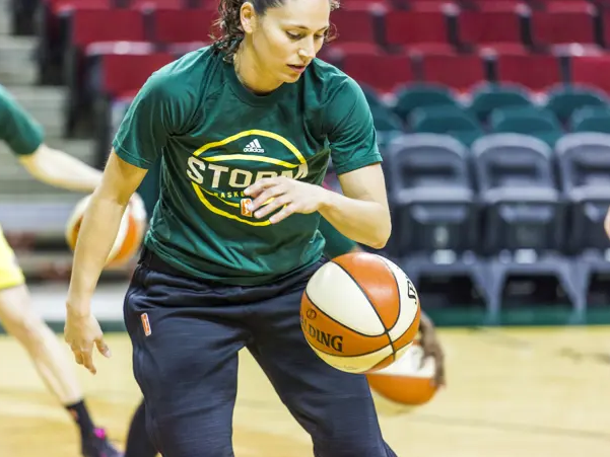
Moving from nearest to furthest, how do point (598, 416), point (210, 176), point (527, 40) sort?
point (210, 176)
point (598, 416)
point (527, 40)

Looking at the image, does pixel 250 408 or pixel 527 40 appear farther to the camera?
pixel 527 40

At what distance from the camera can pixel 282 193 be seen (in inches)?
166

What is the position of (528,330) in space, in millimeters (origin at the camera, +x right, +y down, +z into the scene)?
(1613, 741, 13964)

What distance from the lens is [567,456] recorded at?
314 inches

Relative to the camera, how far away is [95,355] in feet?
39.7

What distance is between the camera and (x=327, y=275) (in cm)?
476

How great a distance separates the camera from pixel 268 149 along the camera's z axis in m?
4.67

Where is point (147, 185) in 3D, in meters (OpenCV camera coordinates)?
(-1.07, -0.29, 13.19)

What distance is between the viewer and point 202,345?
4.75 m

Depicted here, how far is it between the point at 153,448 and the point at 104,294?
8.91 meters

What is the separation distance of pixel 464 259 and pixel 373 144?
979cm

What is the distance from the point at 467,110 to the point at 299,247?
11583 millimetres

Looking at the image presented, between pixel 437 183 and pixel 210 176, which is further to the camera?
pixel 437 183

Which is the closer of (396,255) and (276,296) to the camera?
(276,296)

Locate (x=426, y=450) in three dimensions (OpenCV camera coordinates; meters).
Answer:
(0.52, 0.94, 8.19)

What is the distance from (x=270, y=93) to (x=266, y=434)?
4.25 metres

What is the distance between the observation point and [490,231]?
576 inches

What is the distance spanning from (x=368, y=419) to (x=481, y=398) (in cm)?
526

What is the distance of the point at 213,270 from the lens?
16.0 ft

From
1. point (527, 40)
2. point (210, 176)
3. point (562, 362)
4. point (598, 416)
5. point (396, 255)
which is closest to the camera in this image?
point (210, 176)

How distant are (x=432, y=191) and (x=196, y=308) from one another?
9.72 m

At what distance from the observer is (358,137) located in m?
4.75
